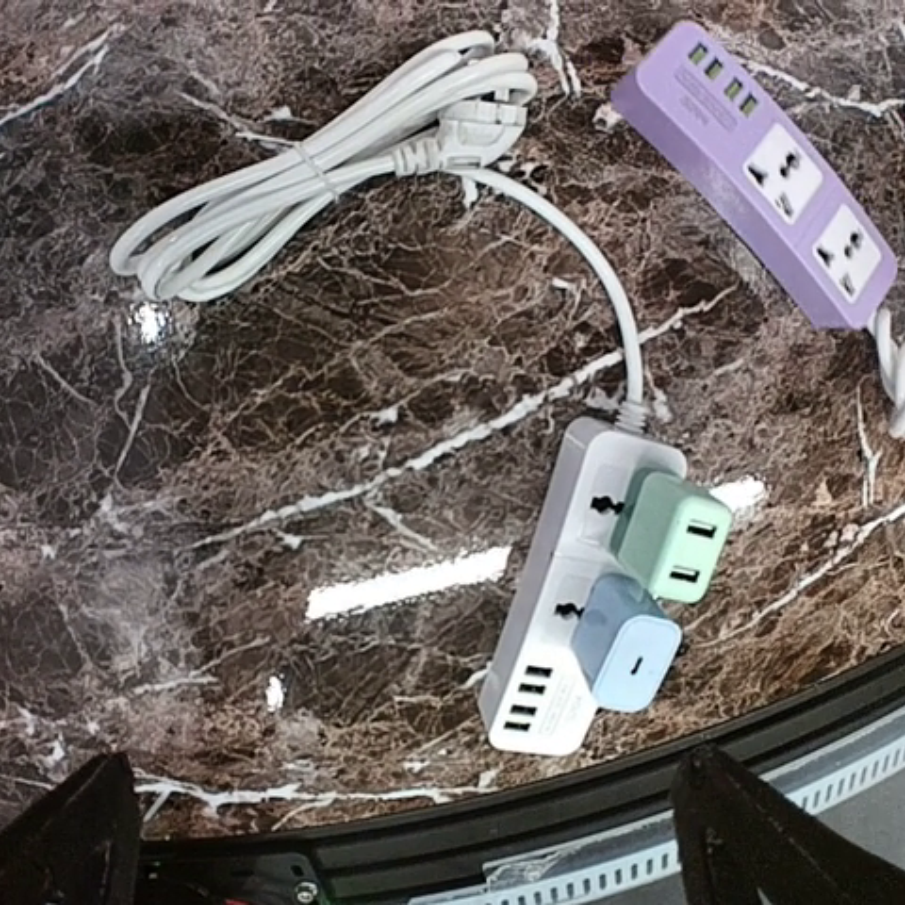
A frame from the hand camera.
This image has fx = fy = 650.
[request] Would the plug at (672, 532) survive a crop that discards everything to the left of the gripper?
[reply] Yes.
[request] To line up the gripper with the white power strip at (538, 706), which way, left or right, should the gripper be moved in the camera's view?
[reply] Right.
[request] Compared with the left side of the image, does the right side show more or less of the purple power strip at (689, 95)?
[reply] More.
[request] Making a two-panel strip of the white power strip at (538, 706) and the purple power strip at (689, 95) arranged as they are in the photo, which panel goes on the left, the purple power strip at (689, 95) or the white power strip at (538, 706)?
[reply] The white power strip.
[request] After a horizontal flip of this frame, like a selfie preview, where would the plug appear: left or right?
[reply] Left.
